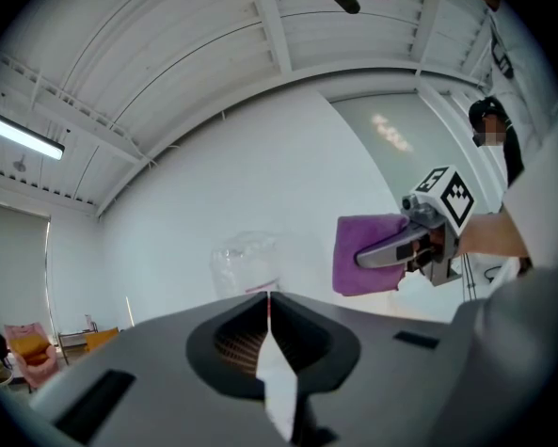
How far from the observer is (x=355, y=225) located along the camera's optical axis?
7.67 inches

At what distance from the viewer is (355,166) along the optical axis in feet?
3.05

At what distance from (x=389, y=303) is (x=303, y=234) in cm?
72.6

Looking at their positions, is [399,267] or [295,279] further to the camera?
[295,279]

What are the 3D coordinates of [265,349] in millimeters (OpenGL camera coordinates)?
(-79, -880, -793)

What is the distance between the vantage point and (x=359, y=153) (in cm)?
94.4

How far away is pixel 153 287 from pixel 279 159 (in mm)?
1715

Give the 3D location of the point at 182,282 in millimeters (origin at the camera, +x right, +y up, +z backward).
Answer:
(-826, -515, -1012)

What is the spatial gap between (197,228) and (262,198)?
23.89 inches

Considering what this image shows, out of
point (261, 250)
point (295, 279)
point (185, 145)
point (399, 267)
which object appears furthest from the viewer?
point (185, 145)

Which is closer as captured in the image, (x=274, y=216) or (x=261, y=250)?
(x=261, y=250)

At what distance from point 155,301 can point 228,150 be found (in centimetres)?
167.8

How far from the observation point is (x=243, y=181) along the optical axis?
3.500 ft

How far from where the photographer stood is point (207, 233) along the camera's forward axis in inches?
41.07

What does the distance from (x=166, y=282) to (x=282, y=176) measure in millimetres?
1413

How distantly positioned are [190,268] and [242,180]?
0.84 m

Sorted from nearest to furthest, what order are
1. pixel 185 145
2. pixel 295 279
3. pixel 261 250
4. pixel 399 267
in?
pixel 399 267 < pixel 261 250 < pixel 295 279 < pixel 185 145

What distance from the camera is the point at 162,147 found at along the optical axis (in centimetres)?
122.6

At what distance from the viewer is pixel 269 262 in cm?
47.3

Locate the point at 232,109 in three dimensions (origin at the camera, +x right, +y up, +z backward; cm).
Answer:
(-50.2, 128.9, -129.2)

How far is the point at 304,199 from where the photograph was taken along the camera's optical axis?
37.27 inches

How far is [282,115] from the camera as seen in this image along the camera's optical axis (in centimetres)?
113.6

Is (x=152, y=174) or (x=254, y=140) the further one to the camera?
(x=152, y=174)
